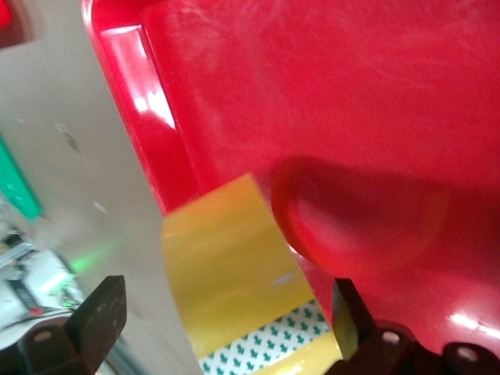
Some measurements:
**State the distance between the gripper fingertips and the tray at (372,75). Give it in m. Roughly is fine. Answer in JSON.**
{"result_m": 0.11}

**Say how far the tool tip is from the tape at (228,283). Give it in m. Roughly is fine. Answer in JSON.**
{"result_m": 0.01}

